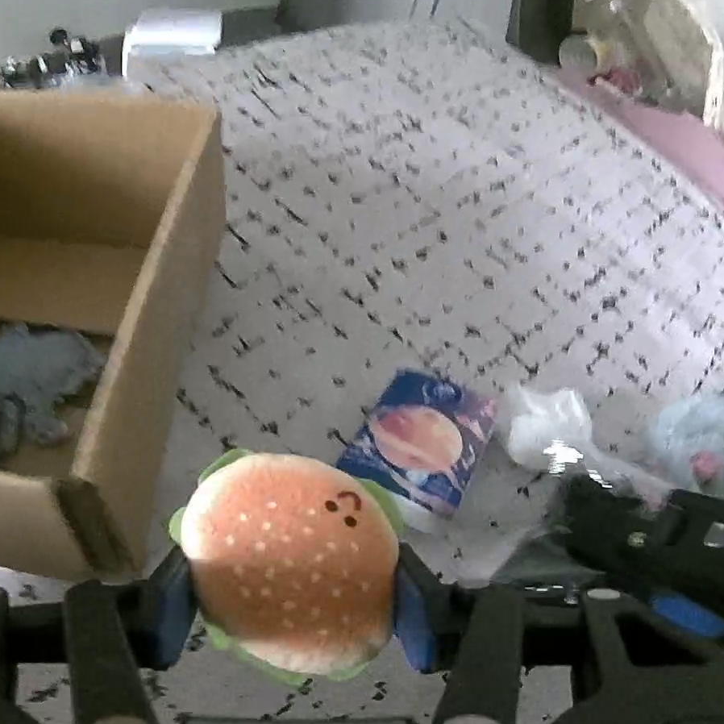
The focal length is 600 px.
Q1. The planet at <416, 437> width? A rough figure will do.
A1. 0.04 m

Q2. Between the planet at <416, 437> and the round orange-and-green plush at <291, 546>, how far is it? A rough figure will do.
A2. 0.13 m

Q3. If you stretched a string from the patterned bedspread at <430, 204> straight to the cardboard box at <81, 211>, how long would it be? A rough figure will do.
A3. 0.22 m

